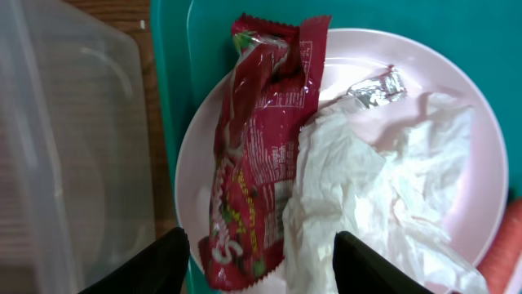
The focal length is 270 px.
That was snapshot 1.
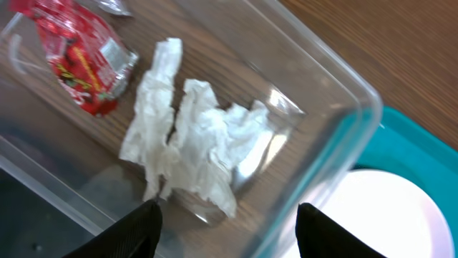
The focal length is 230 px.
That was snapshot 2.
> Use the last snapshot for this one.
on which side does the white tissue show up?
Left.
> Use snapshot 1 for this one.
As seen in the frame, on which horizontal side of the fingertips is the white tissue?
Right.
